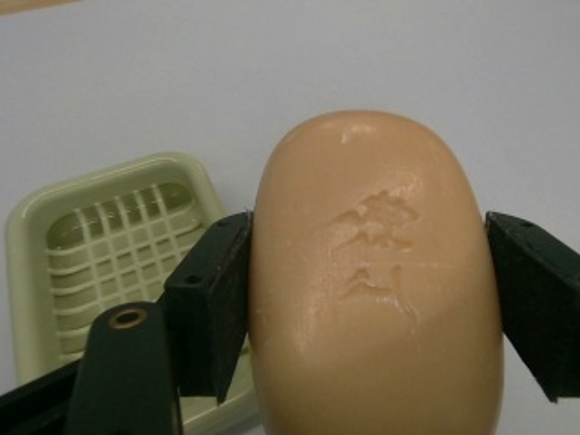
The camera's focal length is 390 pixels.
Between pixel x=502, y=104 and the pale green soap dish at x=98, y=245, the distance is 10.2 inches.
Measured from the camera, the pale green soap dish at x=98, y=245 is 7.4 inches away.
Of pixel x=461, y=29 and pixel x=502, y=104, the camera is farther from pixel x=461, y=29.
